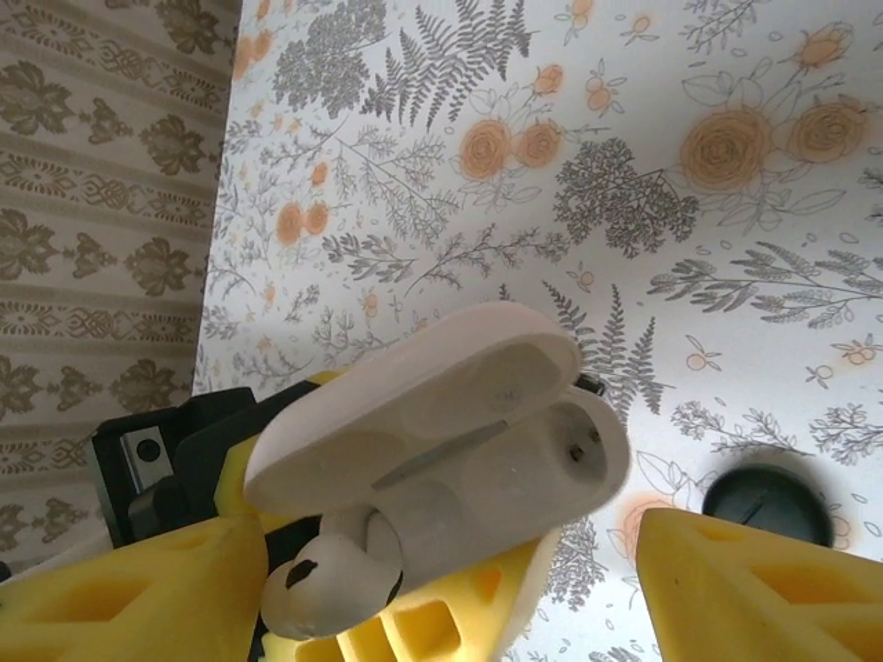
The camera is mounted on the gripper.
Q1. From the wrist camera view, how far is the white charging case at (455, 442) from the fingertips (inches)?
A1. about 0.7 in

